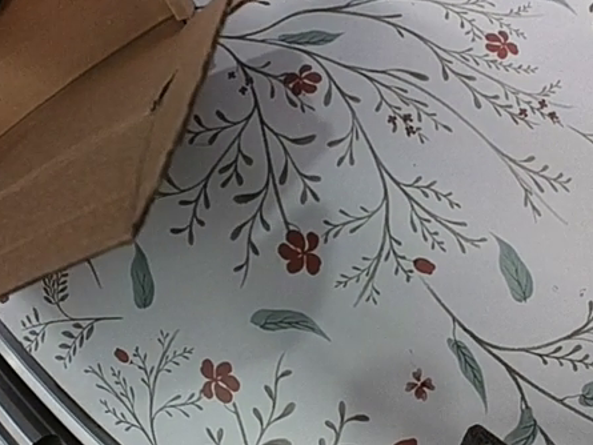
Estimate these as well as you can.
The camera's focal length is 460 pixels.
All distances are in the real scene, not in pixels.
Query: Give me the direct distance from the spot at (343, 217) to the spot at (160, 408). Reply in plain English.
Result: Roughly 4.5 inches.
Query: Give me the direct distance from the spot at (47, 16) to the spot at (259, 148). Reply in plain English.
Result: Roughly 5.1 inches.
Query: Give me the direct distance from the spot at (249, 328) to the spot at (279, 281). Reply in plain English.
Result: Roughly 0.9 inches.
